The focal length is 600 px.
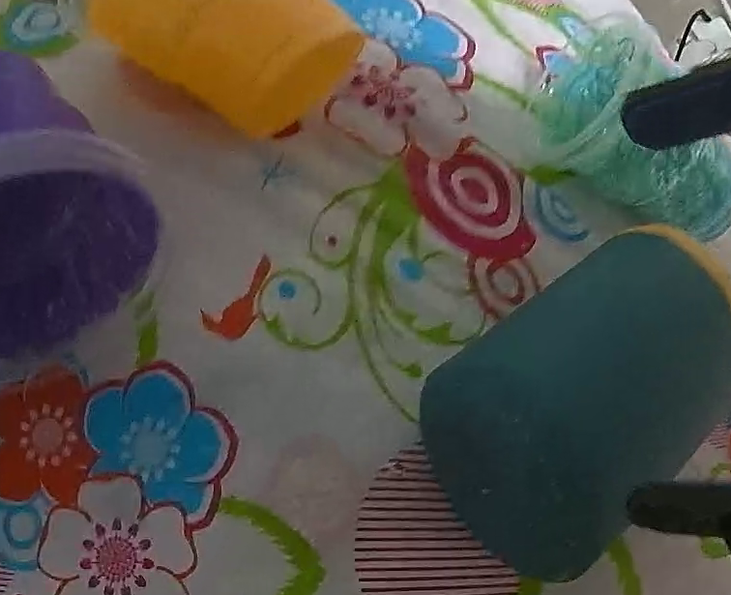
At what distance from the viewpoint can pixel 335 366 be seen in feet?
0.563

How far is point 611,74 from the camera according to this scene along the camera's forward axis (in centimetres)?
21.4

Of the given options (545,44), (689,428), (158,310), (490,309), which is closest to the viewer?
(689,428)

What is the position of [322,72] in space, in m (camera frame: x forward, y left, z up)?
(0.186, 0.010, 0.075)

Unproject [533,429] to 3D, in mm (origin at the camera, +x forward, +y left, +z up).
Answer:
(127, -38, -27)

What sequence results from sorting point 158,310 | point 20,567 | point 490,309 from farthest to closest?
point 490,309 → point 158,310 → point 20,567

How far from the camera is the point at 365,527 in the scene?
154mm

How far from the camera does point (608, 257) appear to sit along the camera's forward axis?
0.168 meters

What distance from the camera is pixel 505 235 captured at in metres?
0.216

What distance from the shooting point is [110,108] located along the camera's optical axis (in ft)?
0.630

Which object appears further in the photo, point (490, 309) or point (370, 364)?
point (490, 309)

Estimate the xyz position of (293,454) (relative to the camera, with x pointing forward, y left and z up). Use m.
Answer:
(0.156, 0.019, -0.042)

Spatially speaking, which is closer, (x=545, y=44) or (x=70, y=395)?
(x=70, y=395)

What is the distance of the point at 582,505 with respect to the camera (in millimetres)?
124

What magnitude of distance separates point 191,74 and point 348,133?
63mm

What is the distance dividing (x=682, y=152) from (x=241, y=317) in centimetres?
17.4

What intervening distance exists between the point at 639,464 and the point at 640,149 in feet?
0.402

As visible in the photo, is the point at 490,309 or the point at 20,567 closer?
the point at 20,567

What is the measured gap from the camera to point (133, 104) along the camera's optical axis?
0.196m

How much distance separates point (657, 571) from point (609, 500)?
87mm

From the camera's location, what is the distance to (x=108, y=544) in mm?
130

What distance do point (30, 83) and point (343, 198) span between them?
0.105 meters

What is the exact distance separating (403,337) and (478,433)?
0.054 meters
